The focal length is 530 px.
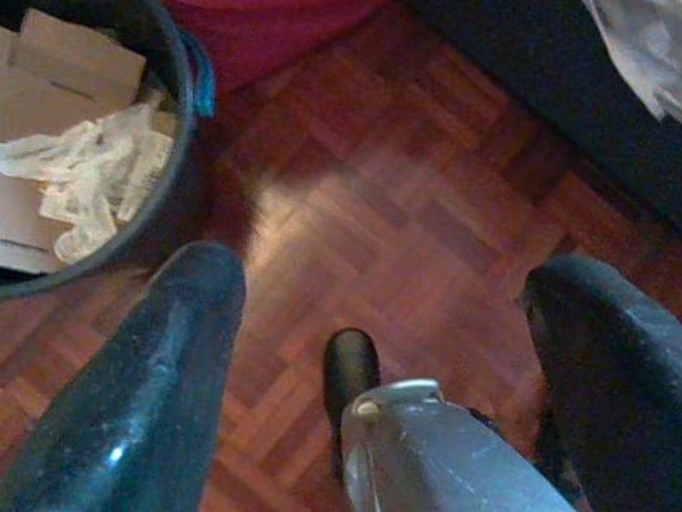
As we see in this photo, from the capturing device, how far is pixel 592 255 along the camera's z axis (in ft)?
2.28

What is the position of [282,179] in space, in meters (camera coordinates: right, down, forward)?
(-0.077, -0.100, 0.682)

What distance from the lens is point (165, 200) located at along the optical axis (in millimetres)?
401

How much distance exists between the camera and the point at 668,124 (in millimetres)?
538

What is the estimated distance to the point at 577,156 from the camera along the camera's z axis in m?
0.71

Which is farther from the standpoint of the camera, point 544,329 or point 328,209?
point 328,209

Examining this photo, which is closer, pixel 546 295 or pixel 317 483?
pixel 546 295

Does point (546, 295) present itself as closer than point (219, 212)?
Yes

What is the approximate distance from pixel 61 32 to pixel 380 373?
1.663 ft

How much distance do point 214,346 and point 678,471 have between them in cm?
6.1

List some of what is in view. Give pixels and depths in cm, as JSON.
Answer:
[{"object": "black bin", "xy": [171, 39], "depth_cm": 41.2}]

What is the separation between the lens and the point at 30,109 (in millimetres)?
515

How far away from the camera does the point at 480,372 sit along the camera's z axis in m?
0.67

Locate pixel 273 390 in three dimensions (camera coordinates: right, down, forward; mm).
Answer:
(-85, 168, 654)

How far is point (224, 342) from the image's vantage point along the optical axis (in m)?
0.08

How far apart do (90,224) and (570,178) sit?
59.7cm

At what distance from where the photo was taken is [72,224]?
54.5cm

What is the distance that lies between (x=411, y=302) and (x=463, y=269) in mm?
83
